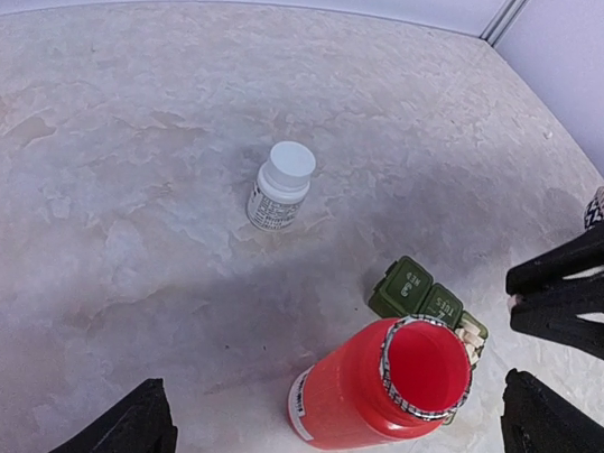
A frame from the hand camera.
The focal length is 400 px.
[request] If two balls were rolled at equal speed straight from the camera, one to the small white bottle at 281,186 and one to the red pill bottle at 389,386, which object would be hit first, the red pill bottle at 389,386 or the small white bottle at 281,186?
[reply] the red pill bottle
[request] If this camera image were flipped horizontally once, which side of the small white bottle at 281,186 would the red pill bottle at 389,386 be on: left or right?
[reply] left
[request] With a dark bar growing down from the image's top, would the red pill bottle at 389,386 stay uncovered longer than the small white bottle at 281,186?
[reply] yes
